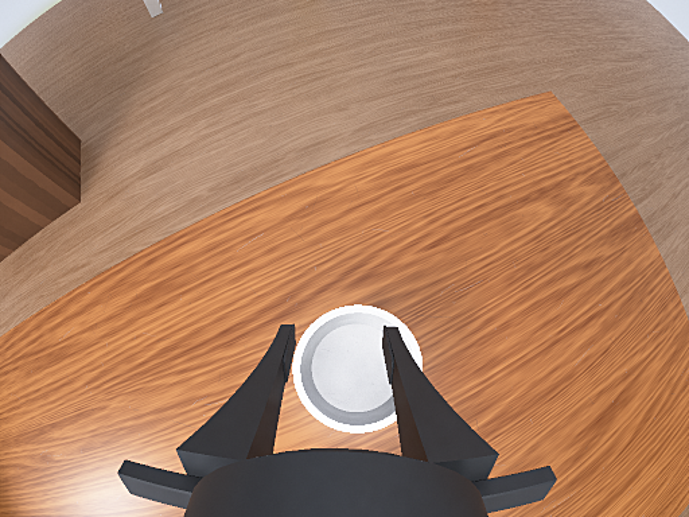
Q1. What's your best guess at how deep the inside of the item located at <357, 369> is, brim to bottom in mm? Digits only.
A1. 55

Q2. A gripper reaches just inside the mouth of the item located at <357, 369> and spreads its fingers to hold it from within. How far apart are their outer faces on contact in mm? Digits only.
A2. 71

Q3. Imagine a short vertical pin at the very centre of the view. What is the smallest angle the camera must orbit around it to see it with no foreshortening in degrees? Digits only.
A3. 72

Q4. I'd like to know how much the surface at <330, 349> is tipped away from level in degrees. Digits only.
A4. 0

